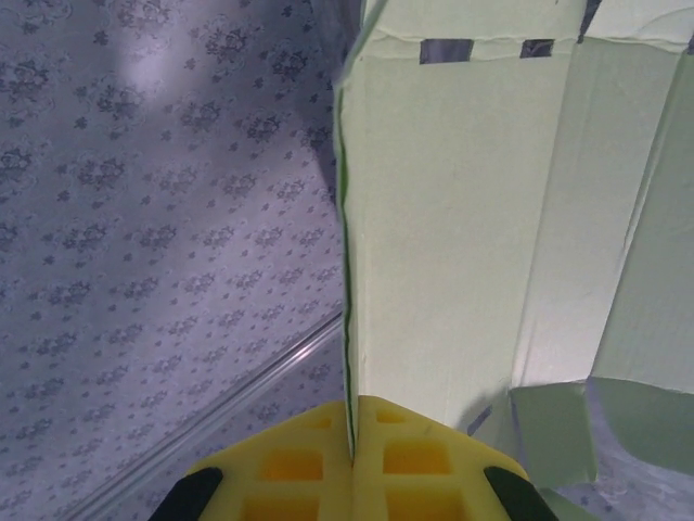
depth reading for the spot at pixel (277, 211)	66.5 centimetres.
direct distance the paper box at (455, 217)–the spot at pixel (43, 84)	45.7 centimetres.
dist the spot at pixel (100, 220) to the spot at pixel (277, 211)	24.7 centimetres.
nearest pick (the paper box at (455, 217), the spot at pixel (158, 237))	The paper box at (455, 217).
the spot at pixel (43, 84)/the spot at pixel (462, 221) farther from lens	The spot at pixel (43, 84).
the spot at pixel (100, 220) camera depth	50.8 centimetres.
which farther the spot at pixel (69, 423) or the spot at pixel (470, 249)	The spot at pixel (69, 423).
